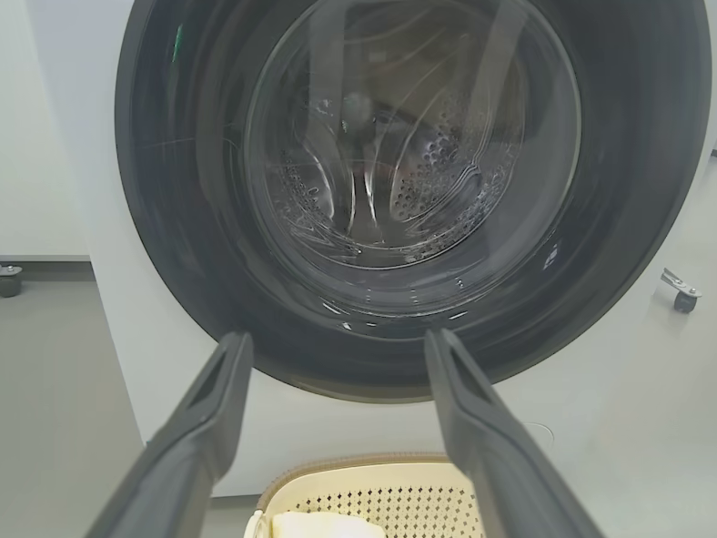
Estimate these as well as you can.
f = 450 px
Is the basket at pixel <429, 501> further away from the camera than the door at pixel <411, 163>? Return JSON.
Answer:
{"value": true}
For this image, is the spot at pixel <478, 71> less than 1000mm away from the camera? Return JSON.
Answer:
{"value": true}
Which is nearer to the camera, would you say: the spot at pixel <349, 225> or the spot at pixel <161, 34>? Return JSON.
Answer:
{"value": "spot at pixel <161, 34>"}
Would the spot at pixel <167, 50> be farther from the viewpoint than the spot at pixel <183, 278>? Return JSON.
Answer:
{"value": false}
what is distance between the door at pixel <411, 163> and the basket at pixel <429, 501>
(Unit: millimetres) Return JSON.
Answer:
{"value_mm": 385}
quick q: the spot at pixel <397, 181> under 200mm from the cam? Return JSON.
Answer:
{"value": false}
